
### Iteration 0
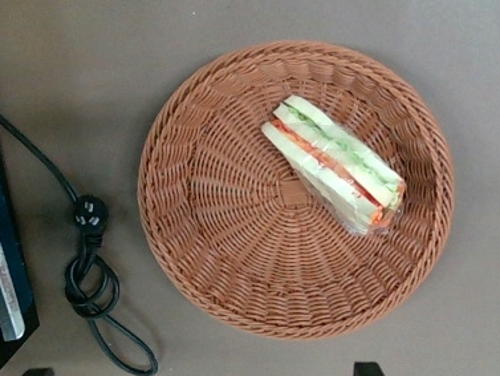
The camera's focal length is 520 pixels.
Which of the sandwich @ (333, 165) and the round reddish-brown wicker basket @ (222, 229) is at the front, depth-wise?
sandwich
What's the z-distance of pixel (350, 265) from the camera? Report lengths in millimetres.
538
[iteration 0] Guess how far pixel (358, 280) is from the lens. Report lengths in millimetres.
534

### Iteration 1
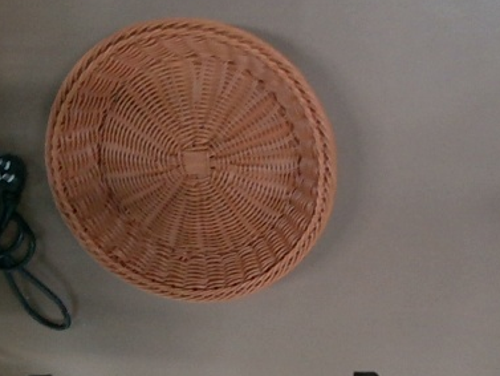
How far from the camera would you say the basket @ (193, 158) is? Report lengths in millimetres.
555
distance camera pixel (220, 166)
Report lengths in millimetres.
553
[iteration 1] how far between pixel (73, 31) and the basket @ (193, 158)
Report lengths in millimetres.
179
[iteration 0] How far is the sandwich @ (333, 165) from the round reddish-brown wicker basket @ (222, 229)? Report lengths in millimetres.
163
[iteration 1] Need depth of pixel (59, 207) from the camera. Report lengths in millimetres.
551
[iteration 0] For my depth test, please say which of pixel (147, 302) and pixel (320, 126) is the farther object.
pixel (147, 302)
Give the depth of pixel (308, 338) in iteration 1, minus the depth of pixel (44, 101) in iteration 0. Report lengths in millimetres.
93
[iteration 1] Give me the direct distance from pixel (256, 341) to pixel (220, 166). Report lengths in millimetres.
230
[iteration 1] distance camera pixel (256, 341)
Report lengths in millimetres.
632
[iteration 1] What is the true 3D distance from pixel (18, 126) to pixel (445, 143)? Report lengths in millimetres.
463
